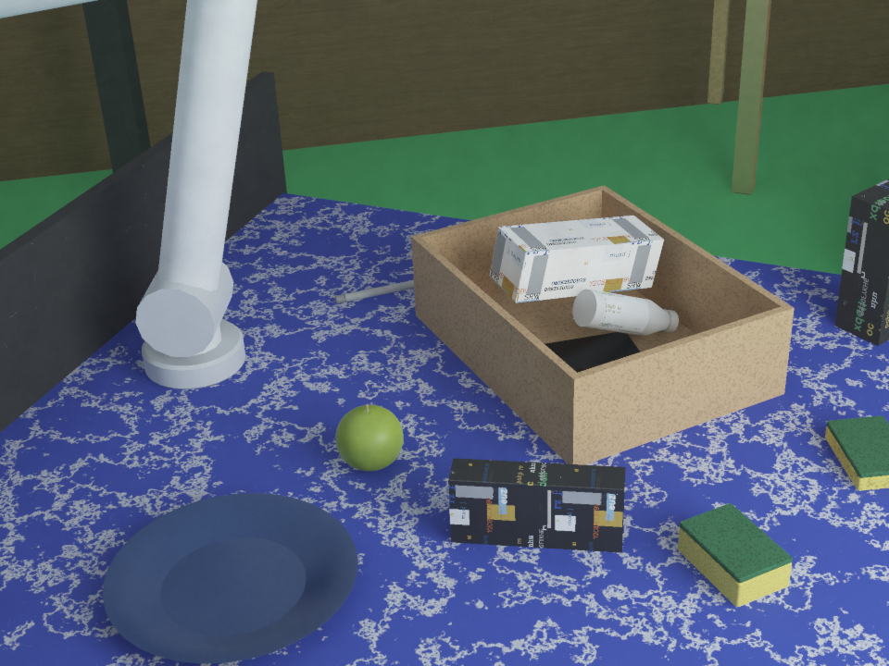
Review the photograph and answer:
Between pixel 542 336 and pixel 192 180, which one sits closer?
pixel 192 180

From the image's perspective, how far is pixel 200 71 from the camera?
57.56 inches

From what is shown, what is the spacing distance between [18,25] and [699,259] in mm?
2616

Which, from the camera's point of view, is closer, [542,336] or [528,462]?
[528,462]

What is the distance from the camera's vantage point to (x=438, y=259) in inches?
65.86

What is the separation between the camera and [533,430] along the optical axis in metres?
1.550

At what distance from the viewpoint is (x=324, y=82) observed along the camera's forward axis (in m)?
3.915

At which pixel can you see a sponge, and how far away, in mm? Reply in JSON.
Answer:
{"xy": [862, 450], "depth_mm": 1454}

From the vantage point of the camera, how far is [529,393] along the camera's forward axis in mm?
1534

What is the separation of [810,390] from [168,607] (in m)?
0.800

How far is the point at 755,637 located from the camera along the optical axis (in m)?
1.248

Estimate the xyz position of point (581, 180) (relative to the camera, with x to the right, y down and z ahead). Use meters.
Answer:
(0.385, -0.429, 3.727)

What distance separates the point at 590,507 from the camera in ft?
4.376

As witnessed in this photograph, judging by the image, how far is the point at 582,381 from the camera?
143.0 cm

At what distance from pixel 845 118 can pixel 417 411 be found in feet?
9.350

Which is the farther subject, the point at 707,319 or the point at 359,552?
the point at 707,319

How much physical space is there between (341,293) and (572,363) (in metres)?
0.376

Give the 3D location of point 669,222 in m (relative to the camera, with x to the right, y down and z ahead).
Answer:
(0.591, -0.291, 3.481)
